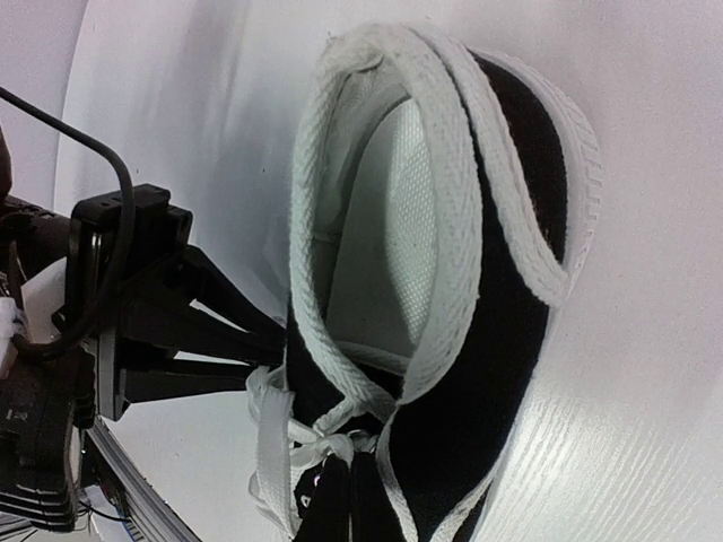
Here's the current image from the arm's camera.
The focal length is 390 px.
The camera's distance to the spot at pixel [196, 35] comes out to 8.7 in.
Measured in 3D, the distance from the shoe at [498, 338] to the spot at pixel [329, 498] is 1.9 in.
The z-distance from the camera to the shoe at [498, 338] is 2.8 in.
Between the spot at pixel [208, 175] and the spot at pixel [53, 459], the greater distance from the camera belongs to the spot at pixel [208, 175].
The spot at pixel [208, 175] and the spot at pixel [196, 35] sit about 4.3 in from each other.
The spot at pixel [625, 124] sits 3.9 in from the camera.
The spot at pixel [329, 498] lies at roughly 2.8 in from the camera.
